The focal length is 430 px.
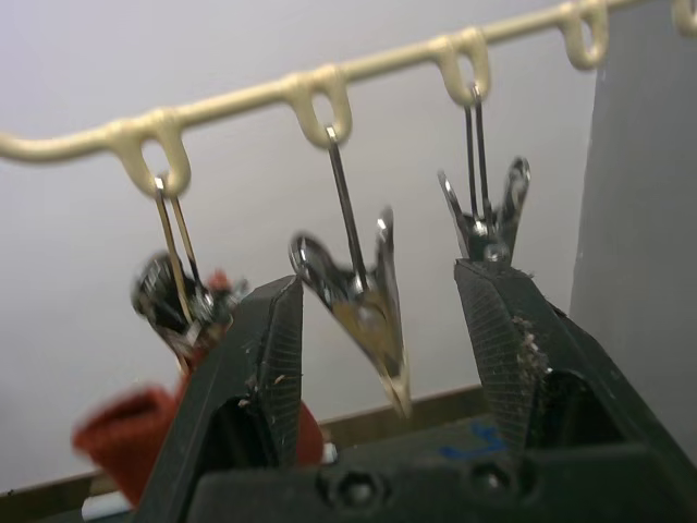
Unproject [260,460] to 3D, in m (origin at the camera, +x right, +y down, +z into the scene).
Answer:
(-0.015, 0.033, 0.070)

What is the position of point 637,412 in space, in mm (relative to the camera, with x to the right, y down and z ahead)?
(41, 22, 60)

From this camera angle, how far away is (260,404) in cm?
6.5

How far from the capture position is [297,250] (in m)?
0.170

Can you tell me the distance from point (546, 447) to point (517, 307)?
23 mm

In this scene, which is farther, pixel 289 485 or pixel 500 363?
pixel 500 363

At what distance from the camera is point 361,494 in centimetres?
5.3

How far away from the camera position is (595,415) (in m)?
0.062

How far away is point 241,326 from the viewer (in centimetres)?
7.8

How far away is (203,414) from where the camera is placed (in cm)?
6.3

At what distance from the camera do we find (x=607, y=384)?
0.206 feet

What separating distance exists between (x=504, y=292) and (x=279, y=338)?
0.043 m

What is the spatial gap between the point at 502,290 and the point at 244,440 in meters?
0.052

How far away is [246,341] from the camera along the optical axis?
0.074 meters

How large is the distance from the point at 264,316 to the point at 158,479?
0.031 m

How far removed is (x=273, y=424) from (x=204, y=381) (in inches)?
0.52

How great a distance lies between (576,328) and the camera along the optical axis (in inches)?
2.83

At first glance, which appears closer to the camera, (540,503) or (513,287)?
(540,503)

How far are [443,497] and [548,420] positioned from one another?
0.027m

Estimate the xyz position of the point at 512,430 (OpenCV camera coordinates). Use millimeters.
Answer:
(28, 31, 76)
